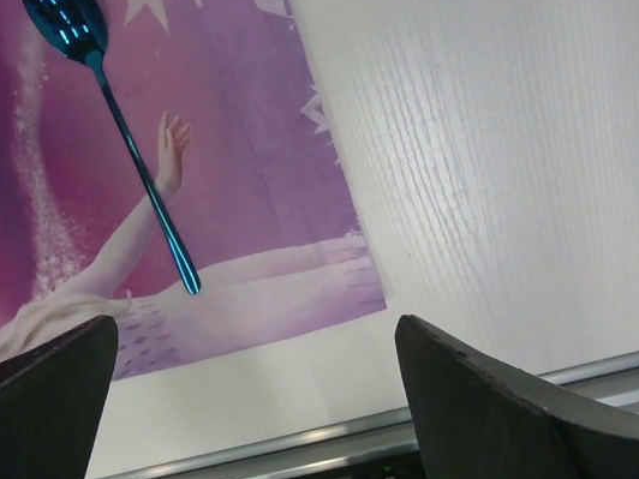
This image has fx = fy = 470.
How far must the fingertips go to be at the dark blue spoon (centimeters)? Number only. Answer: 21.3
